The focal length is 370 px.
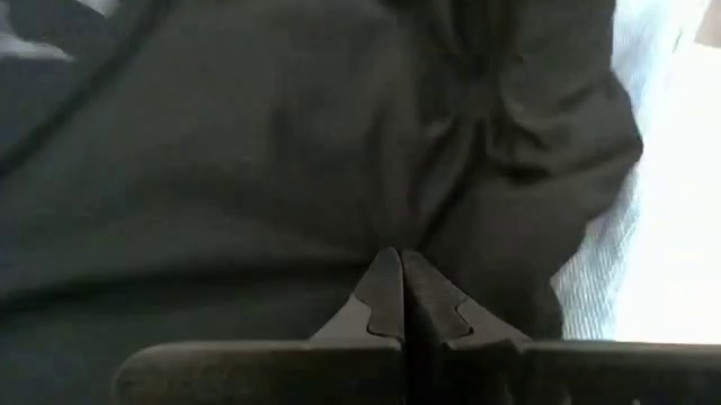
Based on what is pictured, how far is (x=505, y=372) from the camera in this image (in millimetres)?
41

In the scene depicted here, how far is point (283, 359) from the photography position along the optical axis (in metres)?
0.035

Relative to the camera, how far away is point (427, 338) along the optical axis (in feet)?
0.218

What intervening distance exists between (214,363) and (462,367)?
3.5 centimetres

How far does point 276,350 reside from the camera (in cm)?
3.5

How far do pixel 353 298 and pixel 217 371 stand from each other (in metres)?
0.040

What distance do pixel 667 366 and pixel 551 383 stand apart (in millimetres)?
11

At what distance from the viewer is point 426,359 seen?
6.6 cm

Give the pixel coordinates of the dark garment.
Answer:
(282, 146)

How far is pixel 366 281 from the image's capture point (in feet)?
0.265

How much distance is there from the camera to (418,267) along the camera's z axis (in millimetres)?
90

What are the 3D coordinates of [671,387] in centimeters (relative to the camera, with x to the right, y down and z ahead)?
(3.0, 1.8, 3.5)

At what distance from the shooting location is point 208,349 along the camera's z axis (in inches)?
1.37

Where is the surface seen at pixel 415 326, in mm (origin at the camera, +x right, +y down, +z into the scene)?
(11, 25, 73)

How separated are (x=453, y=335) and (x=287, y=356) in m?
0.034
